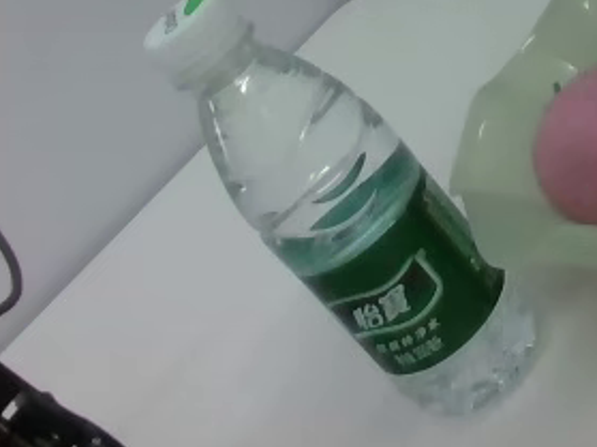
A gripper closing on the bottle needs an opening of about 5.7 cm.
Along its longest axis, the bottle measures 18.1 cm.
